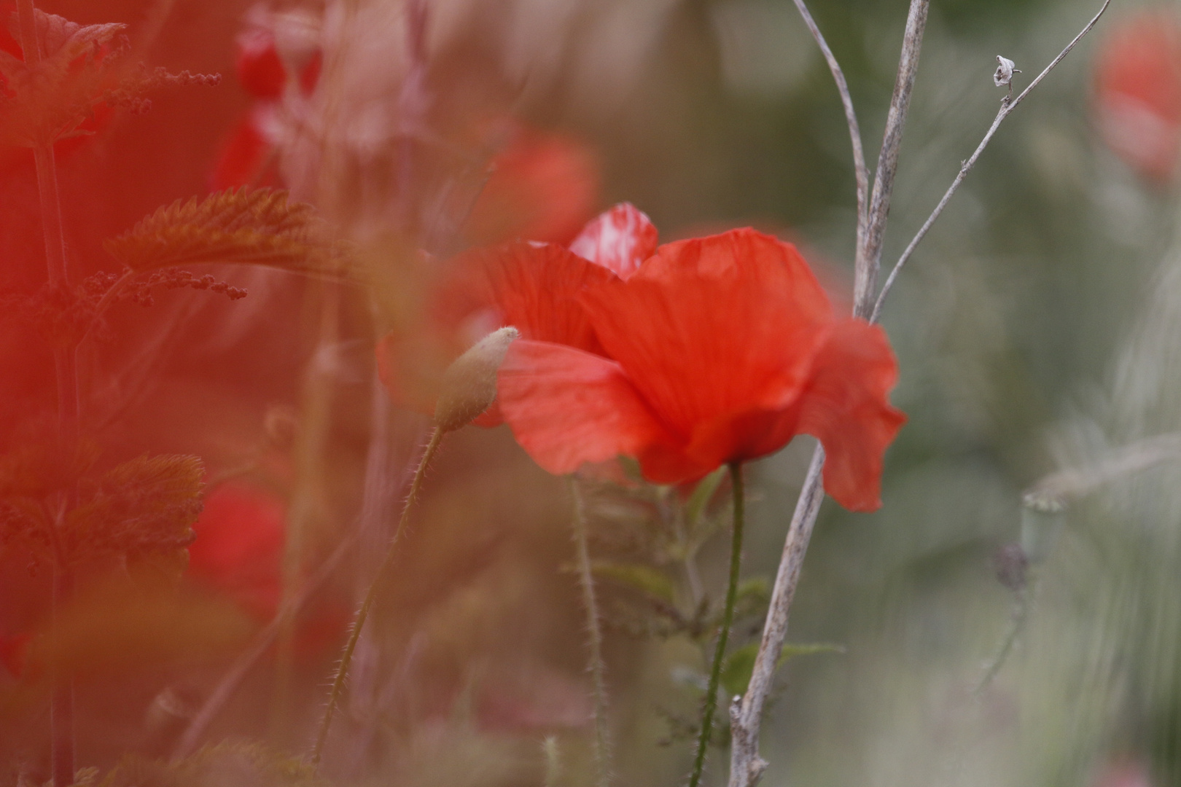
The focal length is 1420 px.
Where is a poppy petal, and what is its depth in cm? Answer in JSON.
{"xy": [714, 327], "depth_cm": 23.4}
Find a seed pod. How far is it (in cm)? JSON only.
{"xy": [472, 381], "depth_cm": 23.3}
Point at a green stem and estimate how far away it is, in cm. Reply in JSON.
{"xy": [369, 600], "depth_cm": 22.9}
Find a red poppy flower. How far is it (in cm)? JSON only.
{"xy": [708, 371], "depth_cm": 23.8}
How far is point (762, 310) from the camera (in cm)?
22.8
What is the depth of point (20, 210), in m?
0.28
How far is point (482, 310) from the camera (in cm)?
26.7
